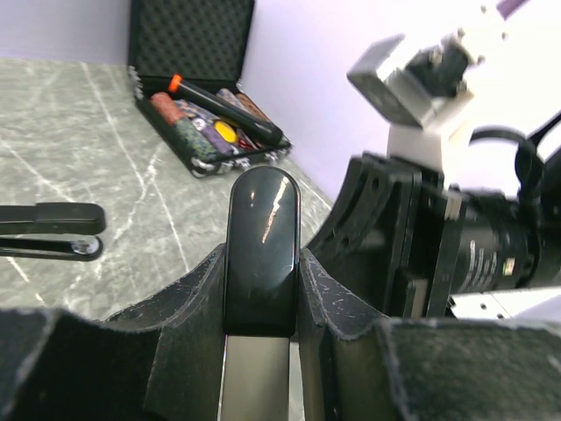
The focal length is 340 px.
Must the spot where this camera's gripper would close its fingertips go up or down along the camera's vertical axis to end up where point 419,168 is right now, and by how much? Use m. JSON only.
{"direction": "up", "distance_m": 0.040}

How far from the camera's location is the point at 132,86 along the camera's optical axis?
664 mm

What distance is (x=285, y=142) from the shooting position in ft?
2.52

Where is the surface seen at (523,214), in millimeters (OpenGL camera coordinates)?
(132, -1, -183)

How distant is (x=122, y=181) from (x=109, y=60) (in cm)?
31.6

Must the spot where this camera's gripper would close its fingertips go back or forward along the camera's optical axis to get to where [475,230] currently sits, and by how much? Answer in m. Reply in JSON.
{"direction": "forward", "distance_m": 0.023}

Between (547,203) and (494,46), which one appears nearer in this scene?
(494,46)

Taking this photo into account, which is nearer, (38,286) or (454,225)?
(454,225)

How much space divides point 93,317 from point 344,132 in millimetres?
616

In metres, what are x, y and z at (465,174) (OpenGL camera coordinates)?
(0.369, 0.075, -0.674)

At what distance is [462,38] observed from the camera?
0.459 ft

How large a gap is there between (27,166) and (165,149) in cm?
21.2

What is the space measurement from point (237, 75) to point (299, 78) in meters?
0.15

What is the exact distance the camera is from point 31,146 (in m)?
0.45

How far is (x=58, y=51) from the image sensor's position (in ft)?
1.91

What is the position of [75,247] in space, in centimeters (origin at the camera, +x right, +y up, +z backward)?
(-23.2, -4.0, -38.7)

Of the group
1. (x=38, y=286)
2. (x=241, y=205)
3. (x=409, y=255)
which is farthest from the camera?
(x=38, y=286)

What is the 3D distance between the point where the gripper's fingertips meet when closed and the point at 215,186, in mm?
474

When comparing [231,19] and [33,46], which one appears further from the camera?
[231,19]

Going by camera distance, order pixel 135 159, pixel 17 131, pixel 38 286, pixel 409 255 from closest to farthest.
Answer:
pixel 409 255 < pixel 38 286 < pixel 17 131 < pixel 135 159

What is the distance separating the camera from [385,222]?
168 mm

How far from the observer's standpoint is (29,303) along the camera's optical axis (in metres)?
0.34

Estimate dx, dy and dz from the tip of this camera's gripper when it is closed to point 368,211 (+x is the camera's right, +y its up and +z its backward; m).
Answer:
(0.049, 0.018, -0.015)

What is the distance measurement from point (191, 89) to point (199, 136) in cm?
11.5

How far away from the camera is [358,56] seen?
0.71 m

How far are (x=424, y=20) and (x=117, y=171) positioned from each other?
0.60 m

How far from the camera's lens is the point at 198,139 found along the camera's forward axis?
0.59m
